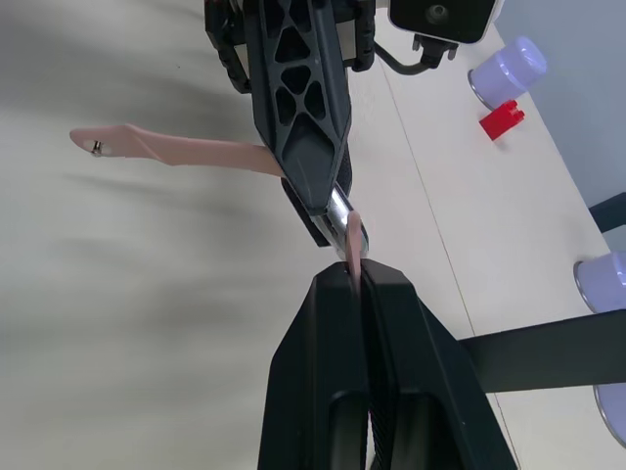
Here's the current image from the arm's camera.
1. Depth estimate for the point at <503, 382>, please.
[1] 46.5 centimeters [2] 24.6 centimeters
[2] 24.6 centimeters
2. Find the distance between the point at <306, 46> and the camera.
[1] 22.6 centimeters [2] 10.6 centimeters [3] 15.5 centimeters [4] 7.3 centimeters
[2] 10.6 centimeters
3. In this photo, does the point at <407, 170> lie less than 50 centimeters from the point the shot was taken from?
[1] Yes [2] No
[1] Yes
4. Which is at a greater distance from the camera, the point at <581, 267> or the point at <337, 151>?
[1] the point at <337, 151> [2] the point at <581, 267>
[2] the point at <581, 267>
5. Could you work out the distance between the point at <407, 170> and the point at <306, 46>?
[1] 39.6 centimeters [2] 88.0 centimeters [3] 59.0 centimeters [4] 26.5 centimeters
[4] 26.5 centimeters
